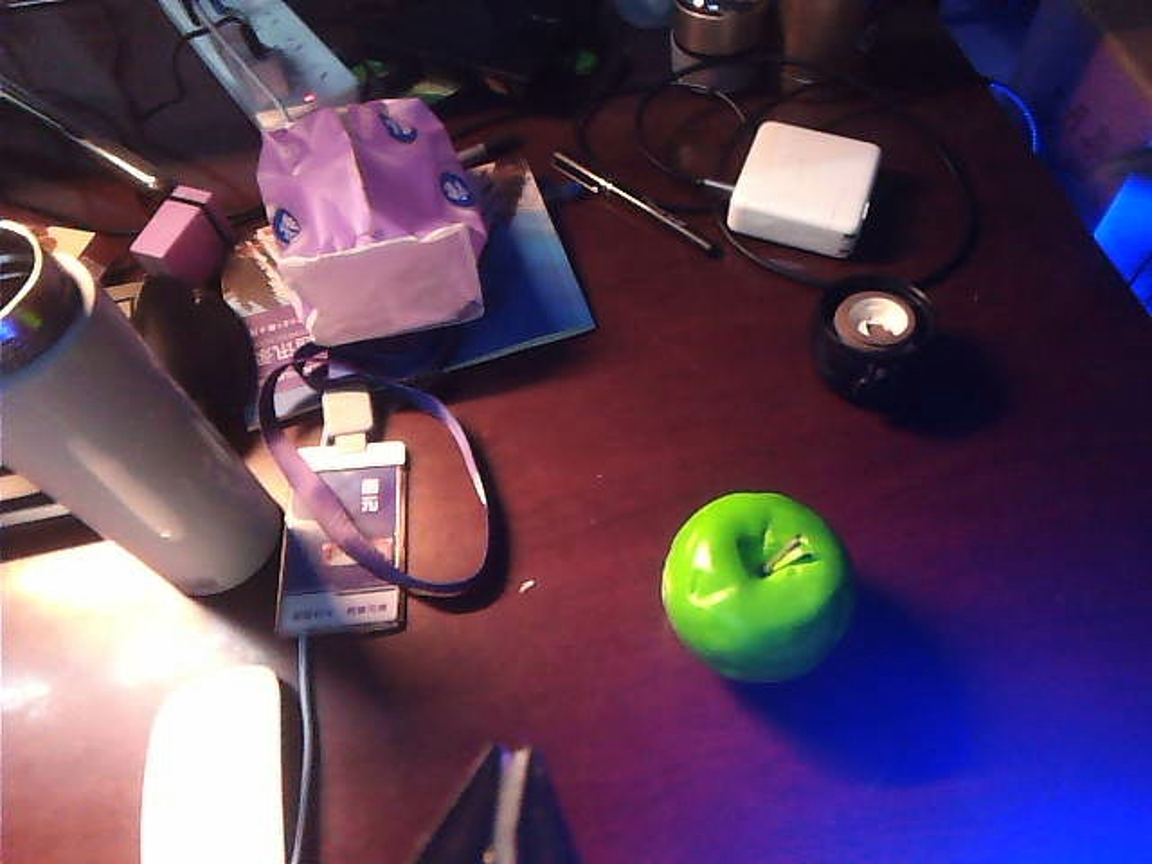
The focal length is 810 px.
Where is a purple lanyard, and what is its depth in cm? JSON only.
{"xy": [317, 495], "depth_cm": 42.9}
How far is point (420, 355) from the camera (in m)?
0.470
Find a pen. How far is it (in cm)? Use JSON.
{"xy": [594, 180], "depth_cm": 55.0}
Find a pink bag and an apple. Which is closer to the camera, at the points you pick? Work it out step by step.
Pink bag: at (366, 188), depth ≈ 42.9 cm
Apple: at (758, 594), depth ≈ 32.8 cm
Compare the depths: 32.8 < 42.9
Answer: apple
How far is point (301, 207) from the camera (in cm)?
43.6
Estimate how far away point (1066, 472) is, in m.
0.425
